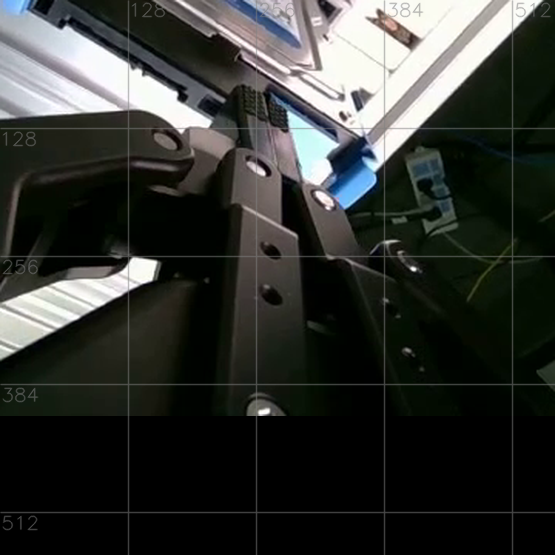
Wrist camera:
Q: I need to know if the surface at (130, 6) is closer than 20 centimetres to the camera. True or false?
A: True.
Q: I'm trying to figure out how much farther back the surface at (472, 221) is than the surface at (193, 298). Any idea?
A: 137.1 centimetres.
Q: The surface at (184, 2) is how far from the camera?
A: 16.3 centimetres.
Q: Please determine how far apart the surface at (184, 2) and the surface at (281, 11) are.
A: 6.0 centimetres.
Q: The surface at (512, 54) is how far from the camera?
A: 118.6 centimetres.
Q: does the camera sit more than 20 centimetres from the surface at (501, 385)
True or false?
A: False.
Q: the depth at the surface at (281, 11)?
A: 21.5 centimetres.
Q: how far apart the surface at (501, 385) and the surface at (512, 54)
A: 120.4 centimetres.
